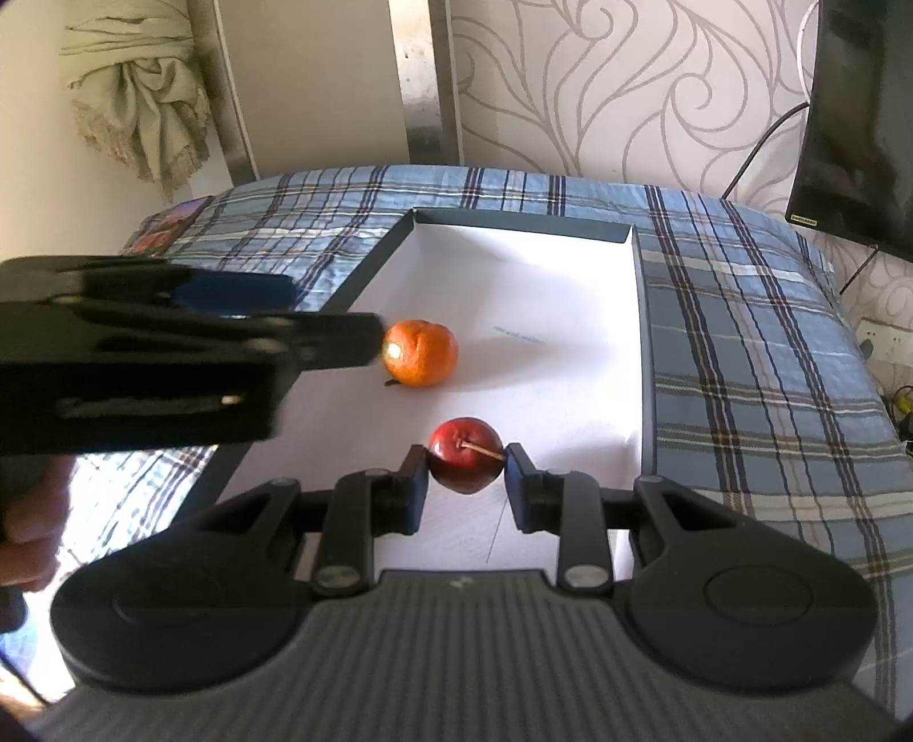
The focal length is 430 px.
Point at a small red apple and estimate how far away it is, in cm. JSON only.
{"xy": [464, 447], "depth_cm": 12.3}
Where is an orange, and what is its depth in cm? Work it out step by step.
Location: (420, 351)
Opposite edges: (412, 386), (426, 321)
Span in pixels = √((426 - 412)² + (386 - 321)²) = 66 px
Physical span ≈ 3.4 cm
Depth = focal length · physical span / span in pixels = 430 · 3.4 / 66 = 22.2 cm
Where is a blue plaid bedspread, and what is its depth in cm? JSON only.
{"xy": [771, 418], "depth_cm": 19.5}
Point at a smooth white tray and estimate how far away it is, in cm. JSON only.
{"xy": [543, 318], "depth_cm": 26.8}
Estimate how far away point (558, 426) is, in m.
0.206
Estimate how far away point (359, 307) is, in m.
0.258
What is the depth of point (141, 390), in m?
0.066
